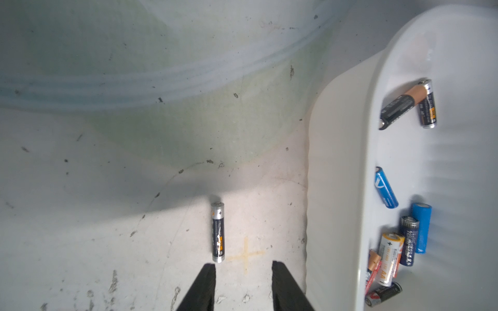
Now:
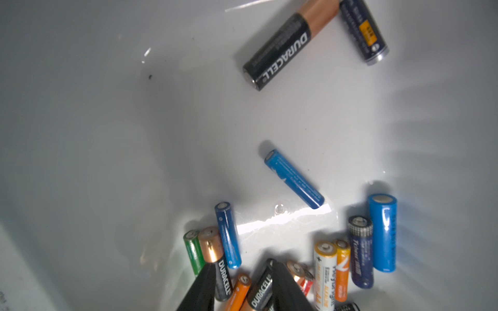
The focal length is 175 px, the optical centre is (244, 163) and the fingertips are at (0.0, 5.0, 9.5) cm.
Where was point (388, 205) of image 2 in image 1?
[427, 209]
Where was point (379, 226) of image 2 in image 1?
[422, 222]
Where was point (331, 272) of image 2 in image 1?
[396, 252]
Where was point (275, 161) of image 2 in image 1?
[380, 174]
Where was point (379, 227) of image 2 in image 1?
[422, 223]
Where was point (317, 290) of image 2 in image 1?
[384, 267]
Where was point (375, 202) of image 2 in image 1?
[419, 207]
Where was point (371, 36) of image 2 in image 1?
[433, 115]
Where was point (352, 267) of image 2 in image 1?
[403, 250]
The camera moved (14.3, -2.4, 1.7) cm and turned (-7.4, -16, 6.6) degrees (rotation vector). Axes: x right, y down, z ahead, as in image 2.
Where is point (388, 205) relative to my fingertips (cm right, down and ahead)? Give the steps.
Same point in image 1: (427, 209)
Lens distortion: small
Without the rotation = (427, 209) rotated by (7.4, 16, -6.6) degrees = (575, 167)
Disparity in x = 575 - 388 = 187 px
Pixels from centre = 575 - 244 = 331 px
Depth = (focal length * move right - pixels from centre * move ahead) / disparity = (175 * 14.3 - 331 * 1.7) / 187 = (2502.5 - 562.7) / 187 = 1939.8 / 187 = 10.4 cm
Right of the camera: about 8.6 cm
Down from the camera: about 2.3 cm
From the fingertips = (right, down, depth) - fingertips = (8.6, 2.3, 10.4) - (0.0, 5.0, 9.5) = (8.6, -2.7, 0.9) cm
Would the fingertips close on that exact spot? no
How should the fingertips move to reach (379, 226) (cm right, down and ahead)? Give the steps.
Same point in image 1: (422, 222)
Lens distortion: small
Without the rotation = (422, 222) rotated by (7.4, 16, -6.6) degrees = (563, 186)
Disparity in x = 563 - 379 = 184 px
Pixels from centre = 563 - 244 = 319 px
Depth = (focal length * move right - pixels from centre * move ahead) / disparity = (175 * 14.3 - 319 * 1.7) / 184 = (2502.5 - 542.3) / 184 = 1960.2 / 184 = 10.7 cm
Right of the camera: about 8.3 cm
Down from the camera: about 3.6 cm
From the fingertips = (right, down, depth) - fingertips = (8.3, 3.6, 10.7) - (0.0, 5.0, 9.5) = (8.3, -1.4, 1.2) cm
Would the fingertips close on that exact spot? no
